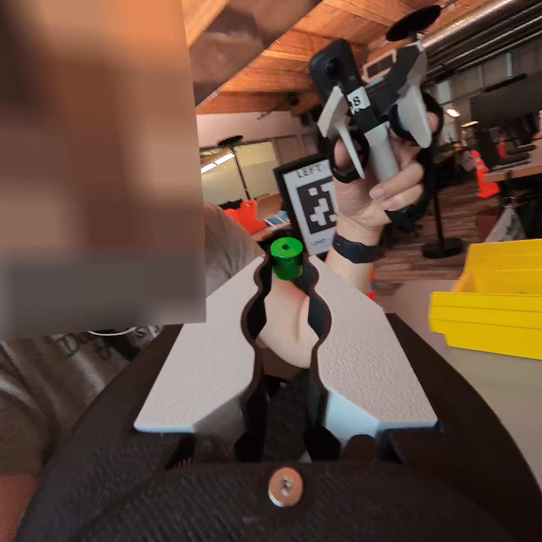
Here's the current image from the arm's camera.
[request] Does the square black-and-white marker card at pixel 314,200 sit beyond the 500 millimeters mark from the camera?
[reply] Yes.
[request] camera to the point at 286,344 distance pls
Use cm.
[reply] Around 45.6 centimeters.
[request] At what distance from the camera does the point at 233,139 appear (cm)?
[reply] Around 429.2 centimeters.
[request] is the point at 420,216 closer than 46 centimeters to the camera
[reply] Yes.
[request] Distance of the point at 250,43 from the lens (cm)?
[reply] Around 349.1 centimeters.
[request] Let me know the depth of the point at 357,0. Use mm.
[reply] Around 4272 millimeters.
